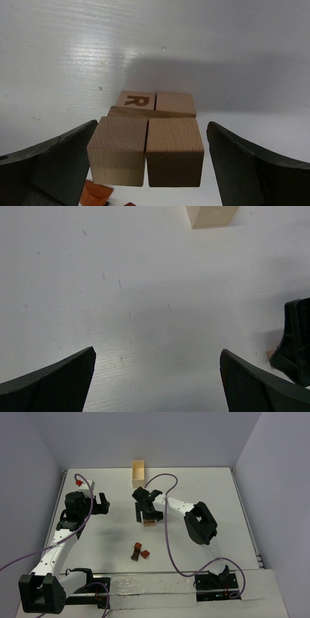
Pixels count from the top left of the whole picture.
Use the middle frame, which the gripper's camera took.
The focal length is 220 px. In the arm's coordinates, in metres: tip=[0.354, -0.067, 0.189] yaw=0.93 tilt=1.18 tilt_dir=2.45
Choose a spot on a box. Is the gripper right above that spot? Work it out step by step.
Box: pixel (212, 208)
Going straight down, the gripper lands at: (145, 373)
Gap right in the image: about 0.099 m
Gap up in the image: about 0.266 m
Image right, in the arm's axes = (cos(yaw), sin(yaw)) = (cos(0.93), sin(0.93)) = (0.598, 0.802)
Image up, in the arm's axes = (-sin(yaw), cos(yaw)) = (-0.802, 0.598)
Move = gap right * image right + gap up * image up = 0.099 * (0.598, 0.802) + 0.266 * (-0.802, 0.598) = (-0.154, 0.238) m
New position = tip + move = (0.354, -0.067) + (-0.154, 0.238) = (0.200, 0.171) m
Distance to move = sqrt((-0.154)^2 + 0.238^2) = 0.283 m
Lined up (within 0.02 m)? 0.283 >= 0.02, so no
